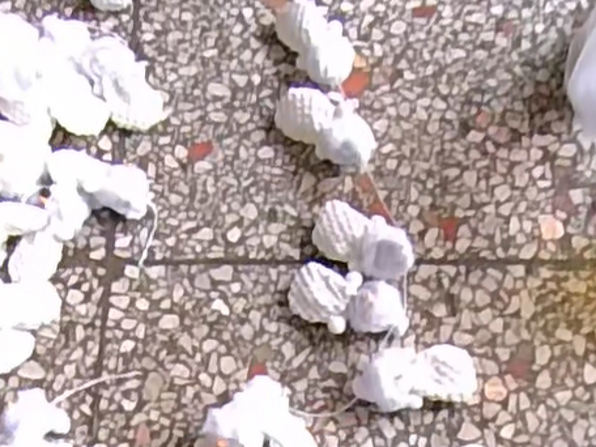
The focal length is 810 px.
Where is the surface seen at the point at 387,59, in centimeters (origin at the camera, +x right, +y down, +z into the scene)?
(8.0, -14.7, 73.6)

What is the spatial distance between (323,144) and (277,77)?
0.10 m

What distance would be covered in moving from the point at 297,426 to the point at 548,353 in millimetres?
201

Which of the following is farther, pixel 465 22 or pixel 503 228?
pixel 465 22

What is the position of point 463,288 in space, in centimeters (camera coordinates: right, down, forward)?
(13.2, 5.2, 64.6)

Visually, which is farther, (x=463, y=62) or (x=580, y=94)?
(x=463, y=62)

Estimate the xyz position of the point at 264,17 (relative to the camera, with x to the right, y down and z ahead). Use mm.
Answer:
(-31, -191, 761)

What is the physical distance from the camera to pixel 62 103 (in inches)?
27.21

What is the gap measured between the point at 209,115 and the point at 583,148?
1.057 feet

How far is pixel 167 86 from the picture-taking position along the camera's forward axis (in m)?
0.73

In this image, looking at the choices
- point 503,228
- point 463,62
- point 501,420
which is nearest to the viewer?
point 501,420

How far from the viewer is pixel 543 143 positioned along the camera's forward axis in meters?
0.70

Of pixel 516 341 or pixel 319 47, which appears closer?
pixel 516 341

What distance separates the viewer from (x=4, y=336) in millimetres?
612

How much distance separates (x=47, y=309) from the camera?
0.64m

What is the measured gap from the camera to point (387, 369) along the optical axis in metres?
0.58

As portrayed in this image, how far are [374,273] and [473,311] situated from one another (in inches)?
3.37

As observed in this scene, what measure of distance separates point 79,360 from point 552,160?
1.385 feet

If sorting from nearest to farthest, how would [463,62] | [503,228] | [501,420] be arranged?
[501,420], [503,228], [463,62]

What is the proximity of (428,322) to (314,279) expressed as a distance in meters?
0.10

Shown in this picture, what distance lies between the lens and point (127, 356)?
629 millimetres

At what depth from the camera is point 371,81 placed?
72.7cm

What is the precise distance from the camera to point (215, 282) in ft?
2.14
